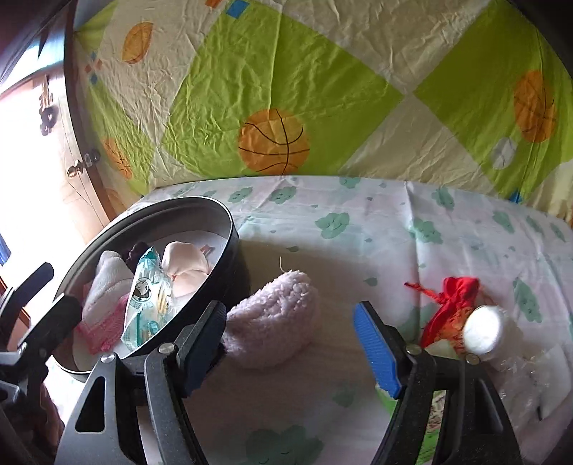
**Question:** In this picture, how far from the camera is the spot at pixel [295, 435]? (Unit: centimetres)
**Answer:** 10.6 cm

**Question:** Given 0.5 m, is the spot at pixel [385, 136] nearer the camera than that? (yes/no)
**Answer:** yes

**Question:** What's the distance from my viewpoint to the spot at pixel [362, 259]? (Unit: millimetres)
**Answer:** 229 mm

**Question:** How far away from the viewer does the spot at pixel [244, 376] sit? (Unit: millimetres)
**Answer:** 147 mm

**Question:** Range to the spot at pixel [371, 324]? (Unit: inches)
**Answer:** 3.6 in

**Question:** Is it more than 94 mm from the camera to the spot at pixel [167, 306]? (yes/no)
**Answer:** yes

